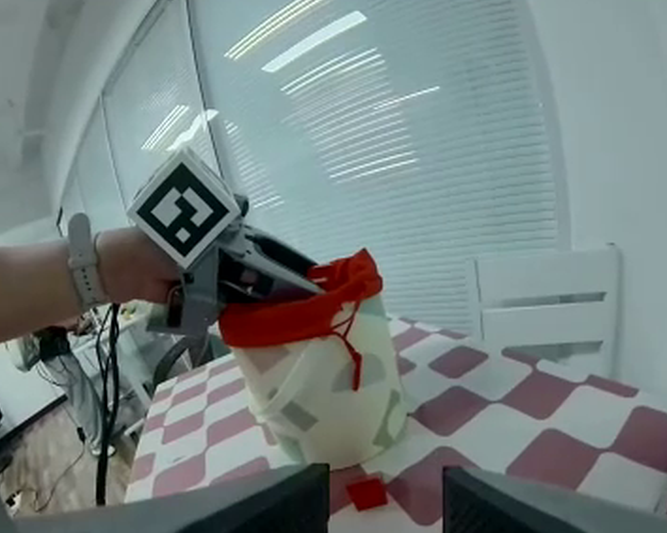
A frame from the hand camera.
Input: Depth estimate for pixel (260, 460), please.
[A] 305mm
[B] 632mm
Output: [A] 305mm
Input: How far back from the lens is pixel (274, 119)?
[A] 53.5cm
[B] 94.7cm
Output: [B] 94.7cm
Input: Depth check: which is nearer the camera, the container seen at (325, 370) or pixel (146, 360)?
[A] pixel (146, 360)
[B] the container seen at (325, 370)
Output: [B] the container seen at (325, 370)
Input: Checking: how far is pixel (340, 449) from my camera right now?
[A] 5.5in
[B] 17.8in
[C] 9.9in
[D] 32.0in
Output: [C] 9.9in
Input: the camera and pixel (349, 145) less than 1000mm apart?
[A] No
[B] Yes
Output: [B] Yes
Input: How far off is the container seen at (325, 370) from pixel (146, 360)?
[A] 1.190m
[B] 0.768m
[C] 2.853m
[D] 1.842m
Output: [C] 2.853m
